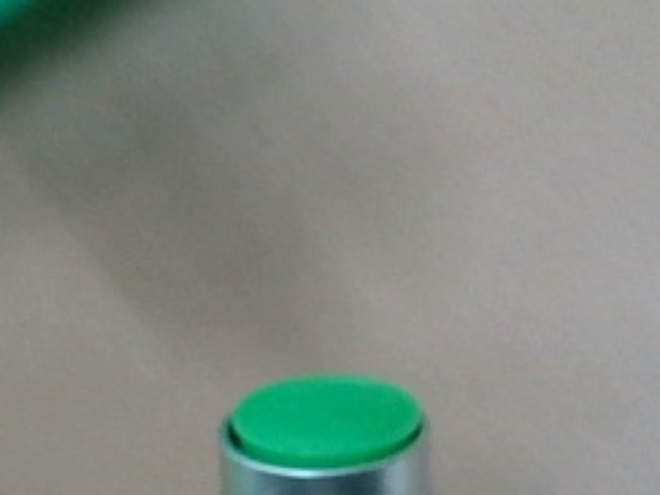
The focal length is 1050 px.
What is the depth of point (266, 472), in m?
0.122
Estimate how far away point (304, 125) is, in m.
0.247
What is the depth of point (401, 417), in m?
0.134
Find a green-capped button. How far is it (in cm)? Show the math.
Pixel: (307, 423)
Opposite edges: (231, 423), (423, 423)
Size in pixels = 423 - 231 = 192 px
Real size ≈ 2.4 cm
Distance from the camera = focal length × real size / size in pixels = 1050 × 2.4 / 192 = 13.1 cm
